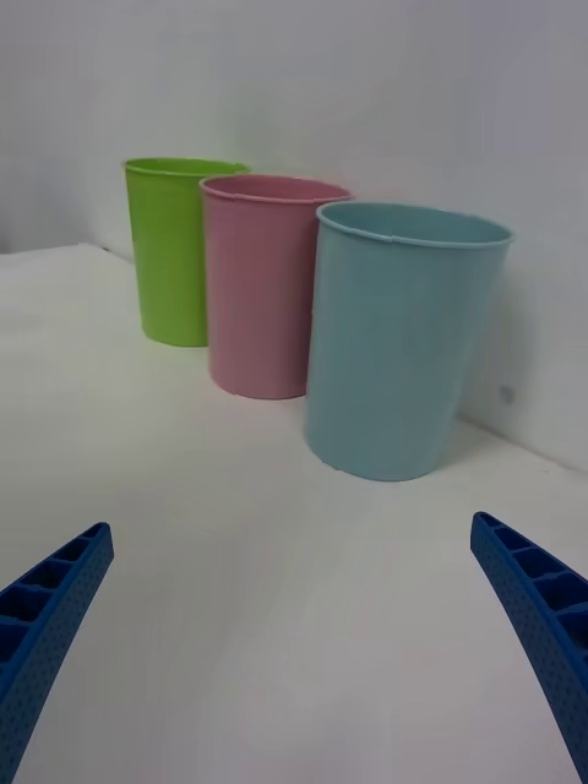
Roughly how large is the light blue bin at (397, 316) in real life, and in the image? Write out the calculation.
True size ≈ 26.5 cm
Opposite edges: (400, 479), (416, 206)
Apparent size = √((416 − 400)² + (479 − 206)²) = 273 px
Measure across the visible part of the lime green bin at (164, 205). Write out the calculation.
True size ≈ 26.6 cm
Opposite edges: (186, 159), (186, 346)
Apparent size = 346 − 159 = 187 px
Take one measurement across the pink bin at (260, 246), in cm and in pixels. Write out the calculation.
True size ≈ 26.5 cm
Opposite edges: (276, 177), (276, 398)
Apparent size = 398 − 177 = 221 px
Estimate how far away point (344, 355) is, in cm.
40.9
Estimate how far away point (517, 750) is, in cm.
26.5
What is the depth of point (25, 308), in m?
0.737
